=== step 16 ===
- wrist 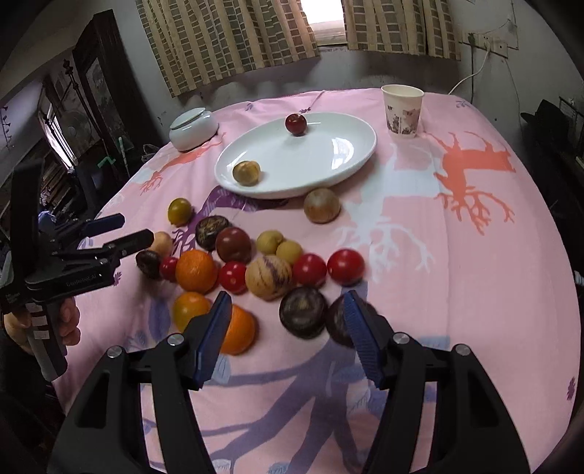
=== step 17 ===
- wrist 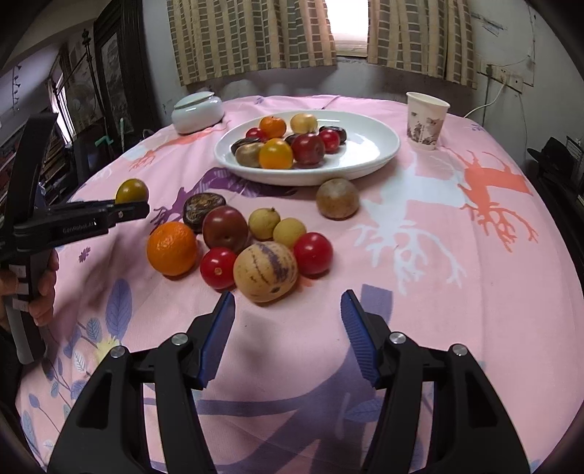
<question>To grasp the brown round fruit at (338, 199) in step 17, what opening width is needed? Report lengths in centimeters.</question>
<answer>4.0 centimetres</answer>
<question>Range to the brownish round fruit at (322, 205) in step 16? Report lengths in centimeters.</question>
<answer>23.3 centimetres</answer>
